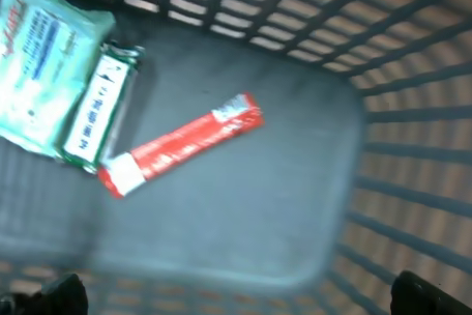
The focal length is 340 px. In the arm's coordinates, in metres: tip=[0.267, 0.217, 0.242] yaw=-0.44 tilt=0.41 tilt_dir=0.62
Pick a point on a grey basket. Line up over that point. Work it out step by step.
Grey basket: at (447, 142)
Where the gripper would land: (189, 185)
Offset right in the picture: about 0.179 m
Offset up in the picture: about 0.043 m
Picture right, in the arm's axes = (cos(yaw), sin(yaw)) = (cos(-0.44), sin(-0.44)) = (0.905, -0.426)
Picture up, in the arm's axes = (-sin(yaw), cos(yaw)) = (0.426, 0.905)
Move = offset right * picture right + offset up * picture up = 0.179 * (0.905, -0.426) + 0.043 * (0.426, 0.905) = (0.180, -0.037) m
Target = tip + move = (0.267, 0.217) + (0.180, -0.037) = (0.447, 0.180) m
Distance to move = sqrt(0.180^2 + (-0.037)^2) = 0.184 m
Already lined up (within 0.02 m)? 0.184 >= 0.02, so no
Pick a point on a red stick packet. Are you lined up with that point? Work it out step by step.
Red stick packet: at (180, 143)
Where the gripper would land: (189, 185)
Offset right in the picture: about -0.008 m
Offset up in the picture: about 0.040 m
Picture right, in the arm's axes = (cos(yaw), sin(yaw)) = (cos(-0.44), sin(-0.44)) = (0.905, -0.426)
Picture up, in the arm's axes = (-sin(yaw), cos(yaw)) = (0.426, 0.905)
Move = offset right * picture right + offset up * picture up = -0.008 * (0.905, -0.426) + 0.040 * (0.426, 0.905) = (0.010, 0.040) m
Target = tip + move = (0.267, 0.217) + (0.010, 0.040) = (0.277, 0.257) m
Distance to move = sqrt(0.010^2 + 0.040^2) = 0.041 m
Lined up (within 0.02 m)? 0.041 >= 0.02, so no
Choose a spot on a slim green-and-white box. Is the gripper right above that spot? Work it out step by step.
Slim green-and-white box: at (99, 105)
Where the gripper would land: (189, 185)
Offset right in the picture: about -0.072 m
Offset up in the picture: about 0.069 m
Picture right, in the arm's axes = (cos(yaw), sin(yaw)) = (cos(-0.44), sin(-0.44)) = (0.905, -0.426)
Picture up, in the arm's axes = (-sin(yaw), cos(yaw)) = (0.426, 0.905)
Move = offset right * picture right + offset up * picture up = -0.072 * (0.905, -0.426) + 0.069 * (0.426, 0.905) = (-0.036, 0.093) m
Target = tip + move = (0.267, 0.217) + (-0.036, 0.093) = (0.231, 0.310) m
Distance to move = sqrt((-0.036)^2 + 0.093^2) = 0.100 m
Lined up (within 0.02 m)? 0.100 >= 0.02, so no
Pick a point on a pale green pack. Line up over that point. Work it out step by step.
Pale green pack: at (31, 66)
Where the gripper would land: (189, 185)
Offset right in the picture: about -0.122 m
Offset up in the picture: about 0.097 m
Picture right, in the arm's axes = (cos(yaw), sin(yaw)) = (cos(-0.44), sin(-0.44)) = (0.905, -0.426)
Picture up, in the arm's axes = (-sin(yaw), cos(yaw)) = (0.426, 0.905)
Move = offset right * picture right + offset up * picture up = -0.122 * (0.905, -0.426) + 0.097 * (0.426, 0.905) = (-0.069, 0.140) m
Target = tip + move = (0.267, 0.217) + (-0.069, 0.140) = (0.198, 0.357) m
Distance to move = sqrt((-0.069)^2 + 0.140^2) = 0.156 m
Already lined up (within 0.02 m)? 0.156 >= 0.02, so no
